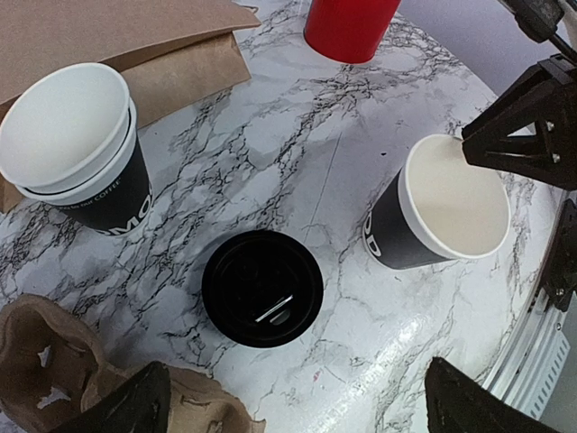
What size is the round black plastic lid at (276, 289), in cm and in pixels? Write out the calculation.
True size ~ 9.0 cm
Edge pixels: (202, 289), (323, 289)
Apparent size = 323 - 202 = 121 px
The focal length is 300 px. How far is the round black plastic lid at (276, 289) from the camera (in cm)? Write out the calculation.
Depth = focal length * true size / apparent size = 300 * 9.0 / 121 = 22.3 cm
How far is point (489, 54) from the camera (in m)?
0.420
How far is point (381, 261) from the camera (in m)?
0.250
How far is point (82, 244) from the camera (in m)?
0.224
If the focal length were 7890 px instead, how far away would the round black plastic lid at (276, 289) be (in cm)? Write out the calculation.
Depth = focal length * true size / apparent size = 7890 * 9.0 / 121 = 586.9 cm
